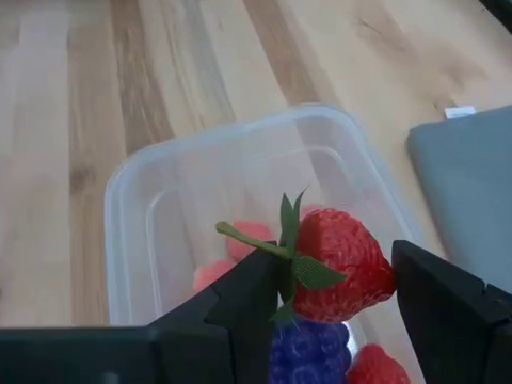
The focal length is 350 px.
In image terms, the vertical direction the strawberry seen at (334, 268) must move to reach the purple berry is down.
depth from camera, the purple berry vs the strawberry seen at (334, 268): farther
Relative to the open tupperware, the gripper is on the right.
